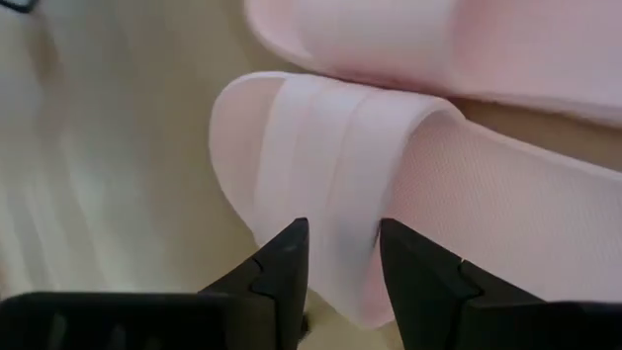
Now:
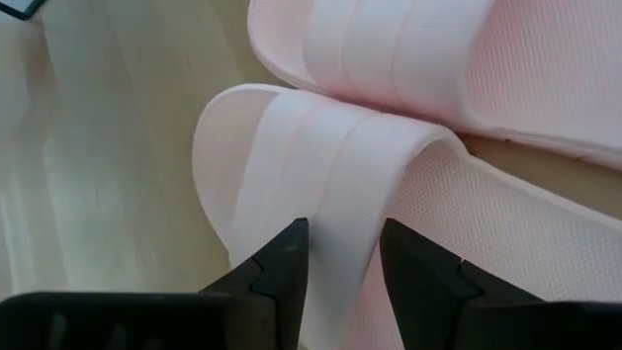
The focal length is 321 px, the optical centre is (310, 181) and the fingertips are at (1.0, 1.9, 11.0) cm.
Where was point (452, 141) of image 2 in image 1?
[448, 111]
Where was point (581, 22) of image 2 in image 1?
out of view
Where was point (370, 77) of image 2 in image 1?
[365, 53]
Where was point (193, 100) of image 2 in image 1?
[201, 87]
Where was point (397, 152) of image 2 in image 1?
[395, 130]
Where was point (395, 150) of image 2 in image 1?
[393, 129]
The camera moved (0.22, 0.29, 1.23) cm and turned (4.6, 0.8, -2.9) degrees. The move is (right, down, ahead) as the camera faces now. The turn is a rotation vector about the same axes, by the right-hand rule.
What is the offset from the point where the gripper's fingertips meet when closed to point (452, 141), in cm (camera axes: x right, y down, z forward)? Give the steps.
Same point in image 1: (448, 111)
Lens distortion: small
Corrected for the turn = (448, 111) rotated by (-4.6, -0.8, 2.9) degrees = (444, 145)
Shift in x = 444 - 452 = -8 px, too small to triangulate
Depth by eye ≈ 12.6 cm
Right of the camera = (x - centre x) · depth / focal length = (452 - 310) · 12.6 / 321 = 5.6 cm
Down from the camera = (y - centre y) · depth / focal length = (141 - 181) · 12.6 / 321 = -1.6 cm
Offset = (right, down, depth) - fingertips = (5.6, -1.6, 12.6) - (1.0, 1.9, 11.0) = (4.6, -3.5, 1.6) cm
Is that point where the fingertips would close? no
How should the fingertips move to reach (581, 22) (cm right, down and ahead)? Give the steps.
Same point in image 1: out of view, so can't triangulate
Depth by eye ≈ 11.6 cm
Right of the camera = (x - centre x) · depth / focal length = (581 - 310) · 11.6 / 321 = 9.8 cm
Down from the camera = (y - centre y) · depth / focal length = (22 - 181) · 11.6 / 321 = -5.7 cm
Offset = (right, down, depth) - fingertips = (9.8, -5.7, 11.6) - (1.0, 1.9, 11.0) = (8.8, -7.6, 0.6) cm
Is that point where the fingertips would close? no
